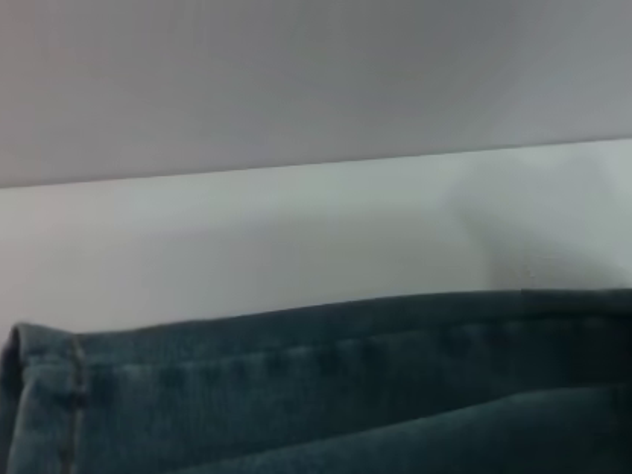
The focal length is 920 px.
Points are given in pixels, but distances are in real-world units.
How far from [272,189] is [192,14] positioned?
0.082 meters

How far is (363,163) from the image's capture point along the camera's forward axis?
0.404m

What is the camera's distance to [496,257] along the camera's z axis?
37.5 cm

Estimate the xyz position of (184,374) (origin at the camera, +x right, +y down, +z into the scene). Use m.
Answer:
(-0.040, 0.042, 0.281)

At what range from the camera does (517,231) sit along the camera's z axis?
1.286ft

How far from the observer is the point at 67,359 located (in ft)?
0.889

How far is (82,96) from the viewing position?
1.099ft

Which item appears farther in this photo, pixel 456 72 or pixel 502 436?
pixel 456 72

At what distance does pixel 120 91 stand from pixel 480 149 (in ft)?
0.603

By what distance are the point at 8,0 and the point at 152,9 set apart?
4.8 centimetres

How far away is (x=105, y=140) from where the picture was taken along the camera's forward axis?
1.160ft

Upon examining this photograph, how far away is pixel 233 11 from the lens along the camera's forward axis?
33.1cm

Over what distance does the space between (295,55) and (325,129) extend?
0.046 meters

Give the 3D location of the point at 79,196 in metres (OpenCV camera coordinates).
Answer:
(-0.088, -0.015, 0.346)

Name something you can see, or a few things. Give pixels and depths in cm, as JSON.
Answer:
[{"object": "stitched hem", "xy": [37, 407], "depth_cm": 25.9}]

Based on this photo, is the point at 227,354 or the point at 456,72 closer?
the point at 227,354

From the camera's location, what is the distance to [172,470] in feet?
0.850
